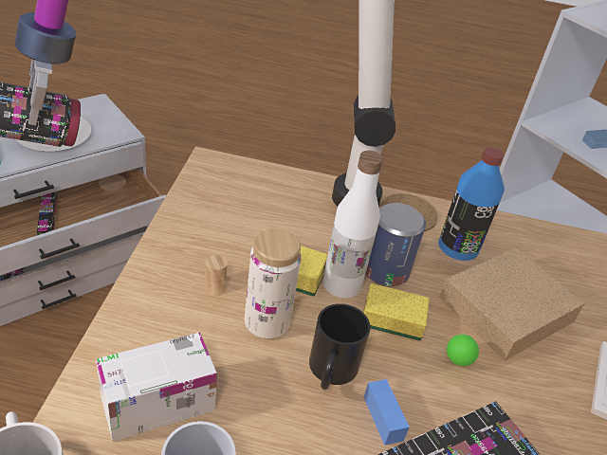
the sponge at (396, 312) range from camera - 901 mm
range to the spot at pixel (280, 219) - 1076 mm
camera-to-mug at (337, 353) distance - 788 mm
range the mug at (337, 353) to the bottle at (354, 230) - 173 mm
